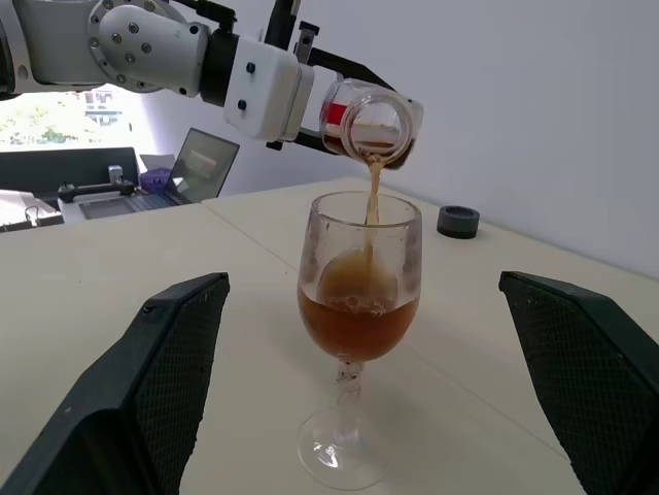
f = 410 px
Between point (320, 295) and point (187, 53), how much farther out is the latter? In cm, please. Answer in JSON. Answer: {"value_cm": 4.1}
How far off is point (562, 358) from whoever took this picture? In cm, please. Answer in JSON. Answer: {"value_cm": 7.8}
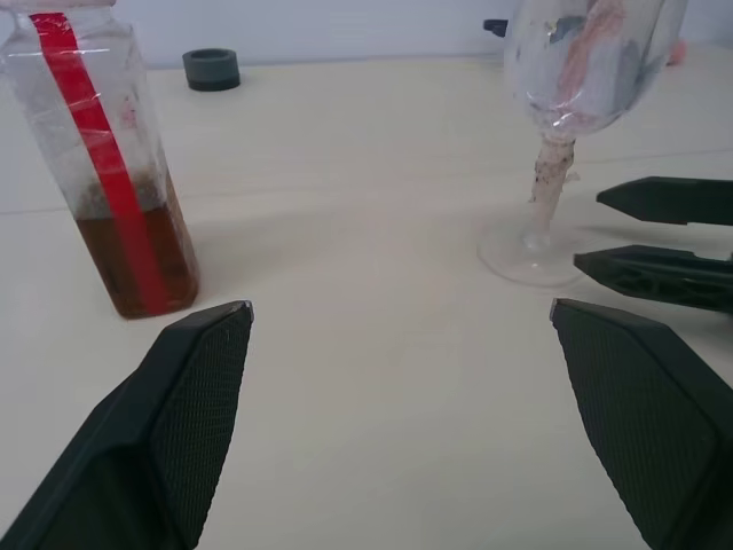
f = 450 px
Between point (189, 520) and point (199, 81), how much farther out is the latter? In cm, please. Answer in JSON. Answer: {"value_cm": 47.0}
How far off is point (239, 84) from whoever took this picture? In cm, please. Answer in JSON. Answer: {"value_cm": 56.3}
